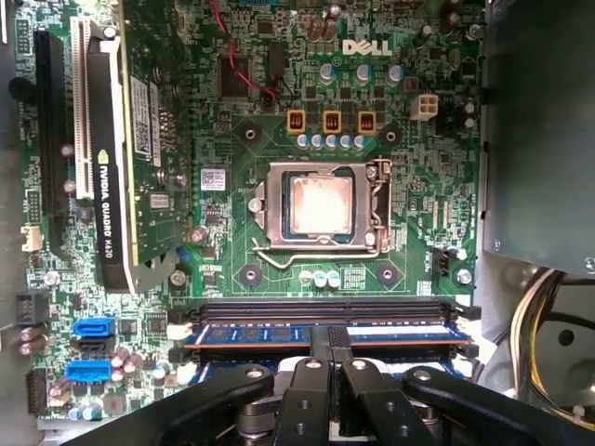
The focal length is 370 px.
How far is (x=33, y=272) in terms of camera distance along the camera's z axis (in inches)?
7.63

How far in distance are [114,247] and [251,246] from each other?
8.2cm

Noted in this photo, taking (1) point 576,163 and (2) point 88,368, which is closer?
(1) point 576,163

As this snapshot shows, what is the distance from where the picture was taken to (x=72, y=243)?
194mm

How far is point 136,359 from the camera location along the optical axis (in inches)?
7.85

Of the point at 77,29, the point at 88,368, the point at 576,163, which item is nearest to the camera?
the point at 576,163

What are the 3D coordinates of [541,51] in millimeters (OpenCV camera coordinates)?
(111, -80, 165)

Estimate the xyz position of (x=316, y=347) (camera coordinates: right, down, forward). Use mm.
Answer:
(7, 47, 145)

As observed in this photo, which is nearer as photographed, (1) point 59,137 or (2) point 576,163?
(2) point 576,163

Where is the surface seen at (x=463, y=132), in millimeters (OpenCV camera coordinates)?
(90, -52, 199)

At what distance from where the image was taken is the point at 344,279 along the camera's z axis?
0.20 metres

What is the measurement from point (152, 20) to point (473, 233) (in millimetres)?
186

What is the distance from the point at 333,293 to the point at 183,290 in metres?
0.08

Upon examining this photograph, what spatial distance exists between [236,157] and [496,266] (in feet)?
0.53

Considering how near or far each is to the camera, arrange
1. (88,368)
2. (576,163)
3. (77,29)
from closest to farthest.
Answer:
(576,163)
(77,29)
(88,368)

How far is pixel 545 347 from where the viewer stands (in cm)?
22.0

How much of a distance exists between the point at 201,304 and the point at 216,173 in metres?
0.07

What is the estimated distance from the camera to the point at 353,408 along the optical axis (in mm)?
101

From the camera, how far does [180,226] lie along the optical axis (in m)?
0.17

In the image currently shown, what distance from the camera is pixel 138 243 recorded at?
0.13 meters

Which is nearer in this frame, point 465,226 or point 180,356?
point 180,356

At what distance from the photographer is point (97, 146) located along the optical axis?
0.406ft
